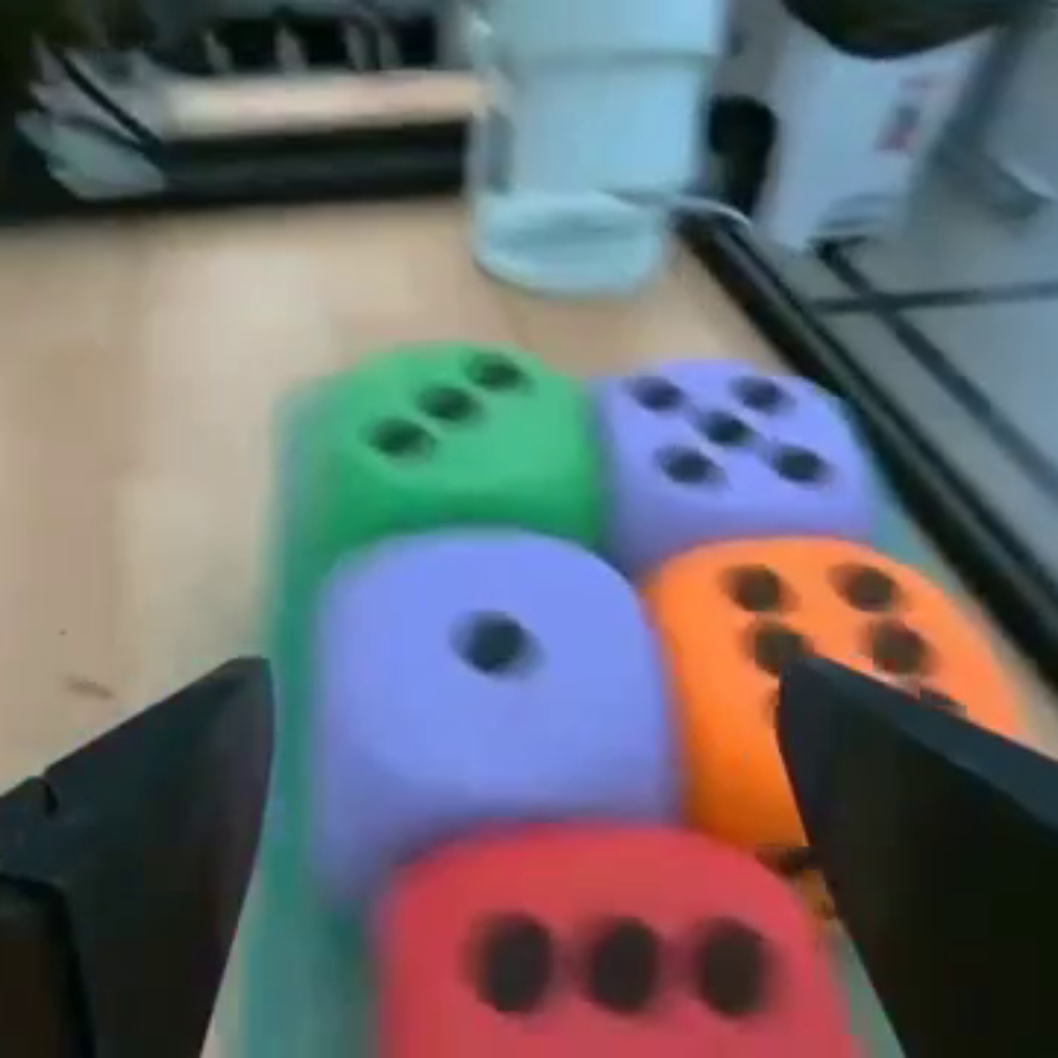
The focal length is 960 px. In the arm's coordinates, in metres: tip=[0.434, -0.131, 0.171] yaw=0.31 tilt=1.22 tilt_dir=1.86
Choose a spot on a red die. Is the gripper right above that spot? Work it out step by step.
Red die: at (586, 941)
Where the gripper would land: (472, 987)
Error right in the image ≈ 0.020 m
Error up in the image ≈ 0.008 m
Image right, in the arm's axes = (cos(yaw), sin(yaw)) = (cos(0.31), sin(0.31)) = (0.952, 0.305)
Image up, in the arm's axes = (-sin(yaw), cos(yaw)) = (-0.305, 0.952)
Move = error right × image right + error up × image up = 0.020 × (0.952, 0.305) + 0.008 × (-0.305, 0.952) = (0.017, 0.014) m
Goal = tip + move = (0.434, -0.131) + (0.017, 0.014) = (0.451, -0.117) m
Distance to move = √(0.017² + 0.014²) = 0.022 m
Lined up (within 0.02 m)? 0.022 ≥ 0.02, so no
